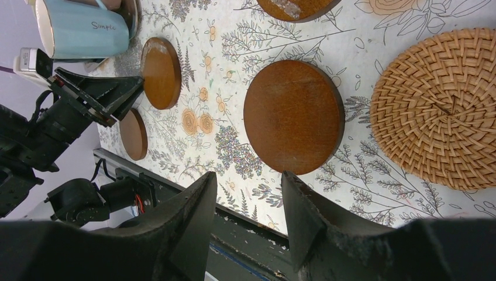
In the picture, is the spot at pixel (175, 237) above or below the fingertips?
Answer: Below.
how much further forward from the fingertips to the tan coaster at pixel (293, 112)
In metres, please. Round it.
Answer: 0.09 m.
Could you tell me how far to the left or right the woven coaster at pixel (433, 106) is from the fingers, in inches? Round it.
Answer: Right: 5 in.
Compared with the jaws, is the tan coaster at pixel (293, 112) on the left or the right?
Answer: Right.
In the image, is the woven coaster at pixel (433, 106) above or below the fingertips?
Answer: Above.
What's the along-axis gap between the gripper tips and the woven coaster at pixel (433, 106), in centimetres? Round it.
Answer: 4 cm.
